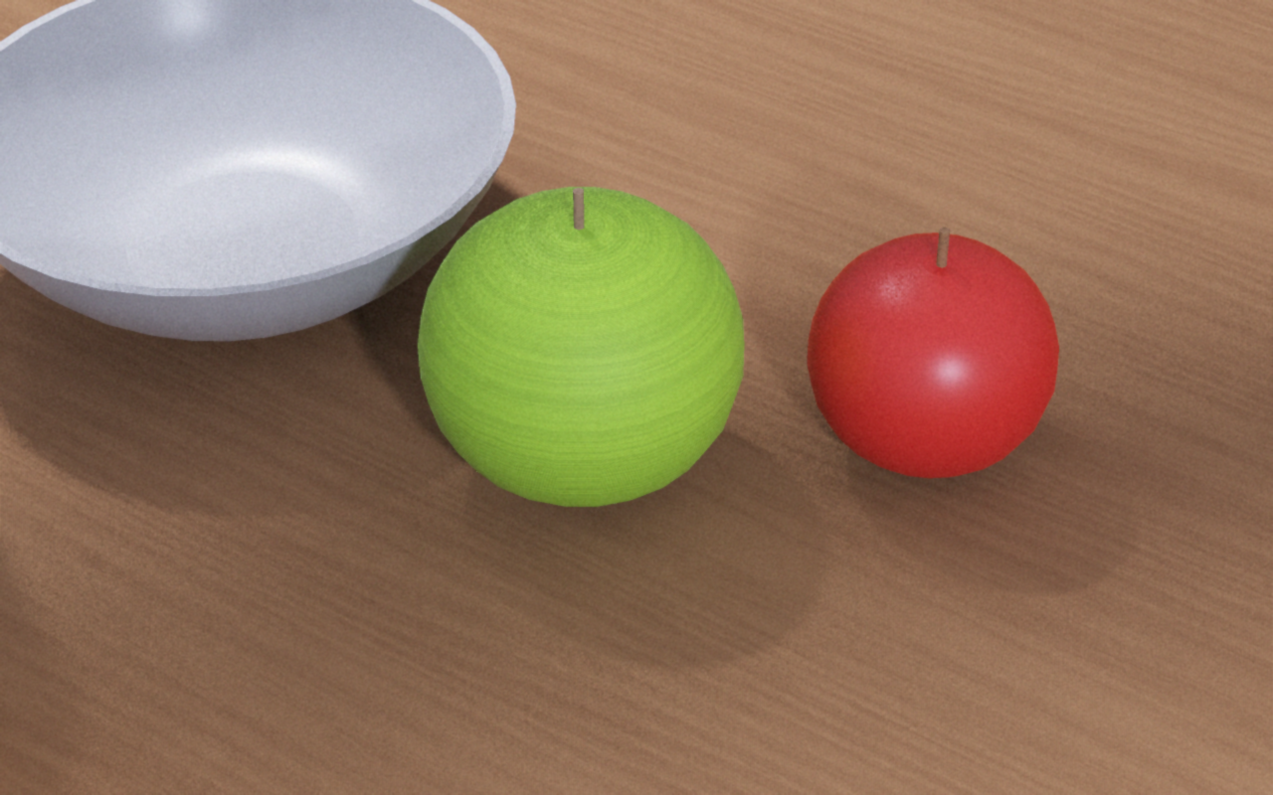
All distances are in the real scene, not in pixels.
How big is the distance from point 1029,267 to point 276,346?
0.206 metres

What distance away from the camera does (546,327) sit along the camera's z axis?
0.558 metres

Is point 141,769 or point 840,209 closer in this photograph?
point 141,769

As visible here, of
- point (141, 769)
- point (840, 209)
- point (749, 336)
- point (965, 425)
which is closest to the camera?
point (141, 769)

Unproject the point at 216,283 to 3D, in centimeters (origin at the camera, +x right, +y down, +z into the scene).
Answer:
(-11.4, -3.1, 66.8)

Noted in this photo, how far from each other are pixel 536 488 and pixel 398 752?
0.072m

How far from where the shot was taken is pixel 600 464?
56.8 cm

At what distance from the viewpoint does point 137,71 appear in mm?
710

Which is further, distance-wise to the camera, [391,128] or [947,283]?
[391,128]

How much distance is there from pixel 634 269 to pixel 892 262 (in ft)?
0.220

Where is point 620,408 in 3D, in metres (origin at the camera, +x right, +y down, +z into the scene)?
(-0.004, 0.003, 0.561)

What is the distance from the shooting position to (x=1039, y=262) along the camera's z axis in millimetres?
680

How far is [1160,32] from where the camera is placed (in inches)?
30.28

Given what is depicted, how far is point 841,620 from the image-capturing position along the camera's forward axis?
57.7 centimetres

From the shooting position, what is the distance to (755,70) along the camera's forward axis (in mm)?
754

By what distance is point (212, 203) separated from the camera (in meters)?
0.695

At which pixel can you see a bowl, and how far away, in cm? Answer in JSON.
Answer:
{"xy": [241, 156], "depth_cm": 71.1}

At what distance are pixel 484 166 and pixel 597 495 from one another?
120 mm
